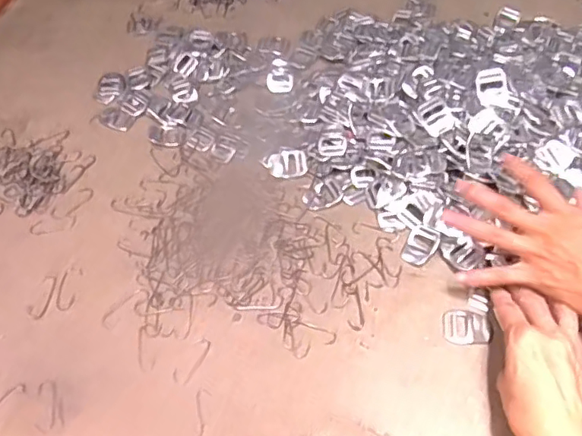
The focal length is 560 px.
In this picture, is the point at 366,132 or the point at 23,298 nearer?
the point at 23,298

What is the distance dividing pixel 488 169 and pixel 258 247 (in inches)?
9.07

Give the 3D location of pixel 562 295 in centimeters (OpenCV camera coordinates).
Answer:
(20.8, 5.9, 42.8)

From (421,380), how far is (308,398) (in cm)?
9.2

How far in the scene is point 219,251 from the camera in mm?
525

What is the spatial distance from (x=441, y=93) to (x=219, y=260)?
0.906 ft

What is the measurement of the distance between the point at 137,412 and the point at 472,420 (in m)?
0.260

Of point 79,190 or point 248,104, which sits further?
point 248,104

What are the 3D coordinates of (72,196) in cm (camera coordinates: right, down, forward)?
(-22.0, -2.2, 56.3)

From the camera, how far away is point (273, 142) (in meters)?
0.594

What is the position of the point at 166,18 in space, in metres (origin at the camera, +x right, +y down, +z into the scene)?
(-0.163, -0.259, 0.727)

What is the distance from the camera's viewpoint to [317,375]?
0.456m

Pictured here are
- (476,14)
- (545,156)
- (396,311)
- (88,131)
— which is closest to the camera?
(396,311)

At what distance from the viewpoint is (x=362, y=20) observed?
0.691m

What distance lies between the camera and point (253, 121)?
61.4 cm

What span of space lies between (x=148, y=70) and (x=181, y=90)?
5.9 centimetres

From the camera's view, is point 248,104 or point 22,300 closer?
point 22,300

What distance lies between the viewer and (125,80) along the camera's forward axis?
65.4cm

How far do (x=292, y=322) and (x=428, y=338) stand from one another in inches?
4.58

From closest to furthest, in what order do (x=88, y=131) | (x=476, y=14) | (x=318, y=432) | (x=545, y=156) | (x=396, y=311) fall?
(x=318, y=432) → (x=396, y=311) → (x=545, y=156) → (x=88, y=131) → (x=476, y=14)

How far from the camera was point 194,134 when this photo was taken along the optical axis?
1.988ft

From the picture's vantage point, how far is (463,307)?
1.597 feet

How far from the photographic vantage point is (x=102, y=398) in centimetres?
44.5
